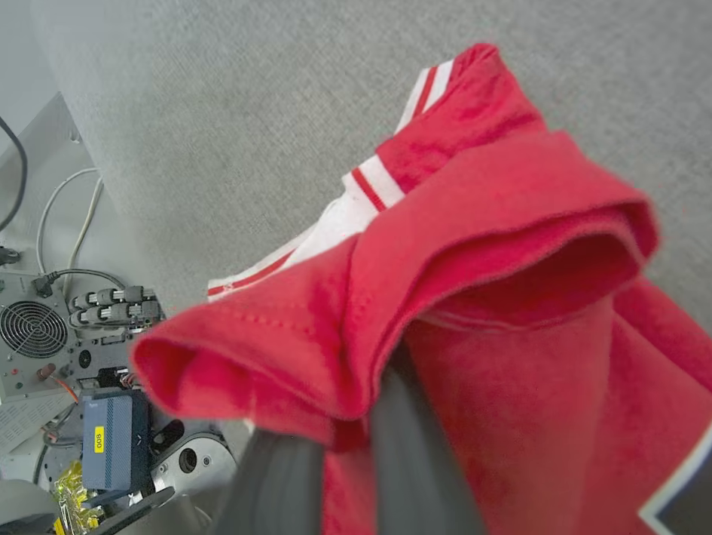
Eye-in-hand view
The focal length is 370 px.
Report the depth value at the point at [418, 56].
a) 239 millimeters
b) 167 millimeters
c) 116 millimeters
b

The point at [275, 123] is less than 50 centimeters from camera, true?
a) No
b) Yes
b

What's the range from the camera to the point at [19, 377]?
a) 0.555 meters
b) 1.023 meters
a

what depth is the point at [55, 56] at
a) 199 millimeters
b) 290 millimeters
b

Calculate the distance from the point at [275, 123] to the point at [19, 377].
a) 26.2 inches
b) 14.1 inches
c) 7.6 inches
a

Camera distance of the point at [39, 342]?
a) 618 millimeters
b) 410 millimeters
a

